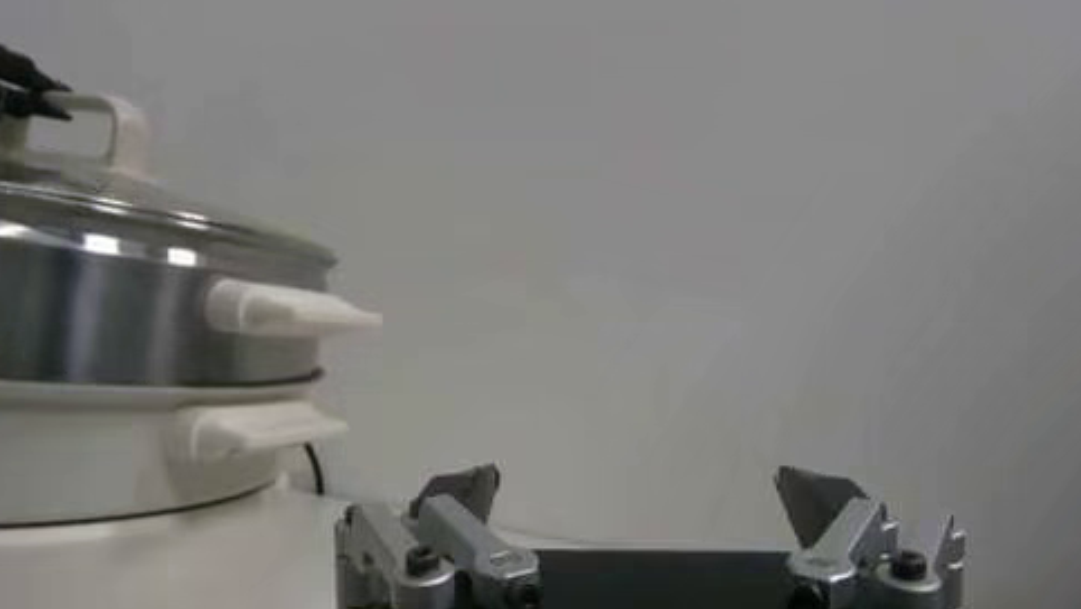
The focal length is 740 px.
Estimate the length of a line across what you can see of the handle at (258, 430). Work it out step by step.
Actual span ≈ 9.1 cm
Endpoints: (174, 437), (346, 424)
Span in pixels = √((346 - 174)² + (437 - 424)²) = 172 px
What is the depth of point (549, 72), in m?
0.709
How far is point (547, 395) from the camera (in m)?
0.707
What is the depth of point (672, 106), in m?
0.696
